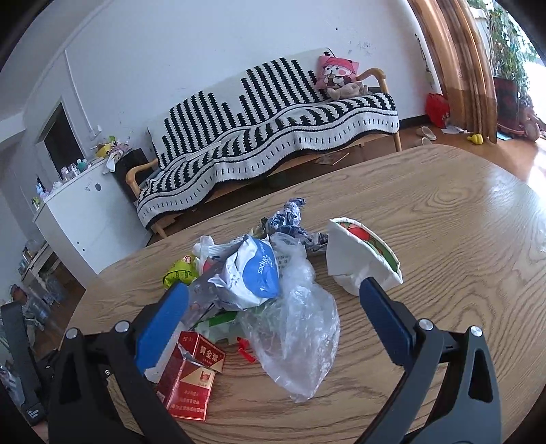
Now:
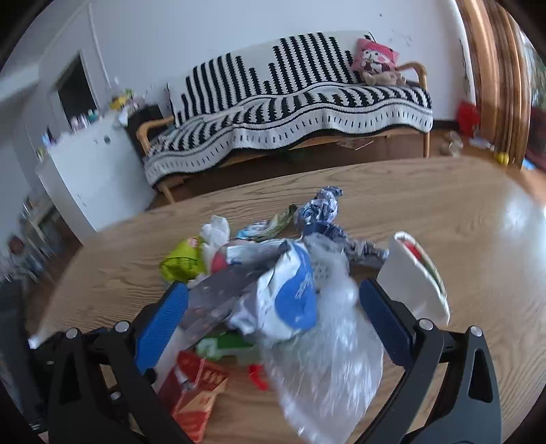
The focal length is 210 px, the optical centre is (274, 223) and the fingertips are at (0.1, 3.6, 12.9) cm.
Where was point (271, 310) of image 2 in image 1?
[239, 281]
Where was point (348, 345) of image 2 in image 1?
[303, 303]
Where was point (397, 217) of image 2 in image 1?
[354, 211]
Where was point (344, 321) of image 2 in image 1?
[298, 287]
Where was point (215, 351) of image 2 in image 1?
[209, 334]
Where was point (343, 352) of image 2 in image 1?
[298, 308]
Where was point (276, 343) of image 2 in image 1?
[249, 308]
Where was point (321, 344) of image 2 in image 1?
[285, 309]
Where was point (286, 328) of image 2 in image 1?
[254, 296]
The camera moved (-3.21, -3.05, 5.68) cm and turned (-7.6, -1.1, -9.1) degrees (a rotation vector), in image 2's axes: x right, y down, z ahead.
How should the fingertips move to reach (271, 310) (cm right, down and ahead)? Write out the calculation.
Same point in image 1: (239, 281)
Lens distortion: small
Corrected for the turn = (239, 281) rotated by (7.6, 1.1, 9.1) degrees = (238, 246)
Disparity in y = 246 - 310 = -64 px
Pixels from centre = 246 - 223 = 23 px
Depth = (focal length * move down - pixels from centre * move ahead) / disparity = (210 * (-3.05) - 23 * 5.68) / (-64) = (-640.5 - 130.64) / (-64) = -771.14 / (-64) = 12.0 cm
Right of the camera ~ -0.2 cm
Down from the camera ~ 5.3 cm
Offset = (right, down, depth) - fingertips = (-0.2, 5.3, 12.0) - (0.1, 3.6, 12.9) = (-0.3, 1.7, -0.9) cm
Between the fingers? maybe
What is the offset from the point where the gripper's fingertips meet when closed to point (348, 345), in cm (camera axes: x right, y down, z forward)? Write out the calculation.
Same point in image 1: (303, 303)
Lens distortion: too large to triangulate
Depth ~ 11.7 cm
Right of the camera ~ 4.9 cm
Down from the camera ~ 8.1 cm
Offset = (right, down, depth) - fingertips = (4.9, 8.1, 11.7) - (0.1, 3.6, 12.9) = (4.8, 4.5, -1.2) cm
Between the fingers? no
